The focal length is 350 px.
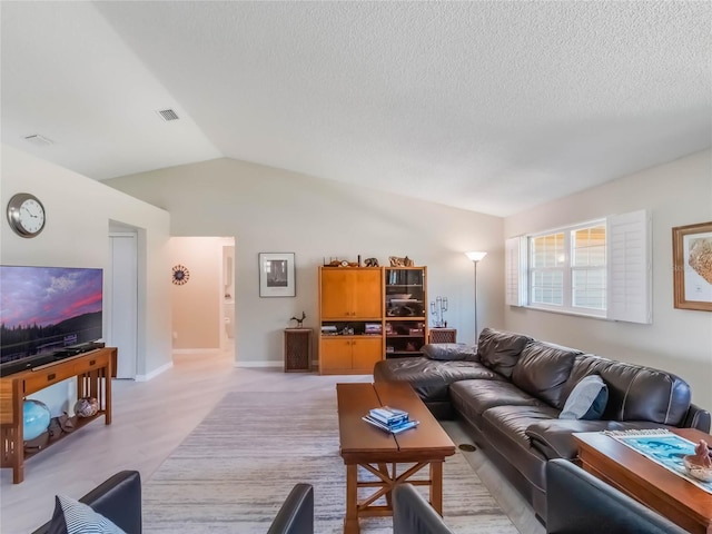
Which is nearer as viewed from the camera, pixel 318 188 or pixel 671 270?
pixel 671 270

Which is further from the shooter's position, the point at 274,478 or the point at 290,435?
the point at 290,435

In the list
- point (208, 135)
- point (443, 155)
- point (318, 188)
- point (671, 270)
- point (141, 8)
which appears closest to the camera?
point (141, 8)

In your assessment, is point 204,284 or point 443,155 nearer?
point 443,155

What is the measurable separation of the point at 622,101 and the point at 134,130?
4650 millimetres

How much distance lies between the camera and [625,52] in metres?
1.84

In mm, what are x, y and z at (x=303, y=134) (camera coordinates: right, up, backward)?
(-586, 1475, -3939)

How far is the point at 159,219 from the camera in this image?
204 inches

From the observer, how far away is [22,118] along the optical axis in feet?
10.9

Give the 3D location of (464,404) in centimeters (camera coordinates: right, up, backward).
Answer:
(89, -113, -293)

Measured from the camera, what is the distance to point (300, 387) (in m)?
4.48

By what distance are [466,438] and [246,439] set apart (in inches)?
72.7

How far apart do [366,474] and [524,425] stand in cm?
110

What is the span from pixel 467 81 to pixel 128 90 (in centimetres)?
308

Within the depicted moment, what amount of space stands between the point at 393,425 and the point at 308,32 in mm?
2474

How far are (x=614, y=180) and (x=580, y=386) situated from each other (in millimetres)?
2288

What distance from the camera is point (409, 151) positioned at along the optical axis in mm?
3805

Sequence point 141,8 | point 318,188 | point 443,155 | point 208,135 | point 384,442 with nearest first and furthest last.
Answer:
point 384,442 < point 141,8 < point 443,155 < point 208,135 < point 318,188

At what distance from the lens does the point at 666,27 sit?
1.64m

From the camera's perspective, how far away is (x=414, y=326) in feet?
17.4

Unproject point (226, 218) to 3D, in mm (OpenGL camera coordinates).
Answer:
(-2030, 758, -5559)

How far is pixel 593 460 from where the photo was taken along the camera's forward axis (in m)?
1.60

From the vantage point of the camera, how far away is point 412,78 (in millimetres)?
2445
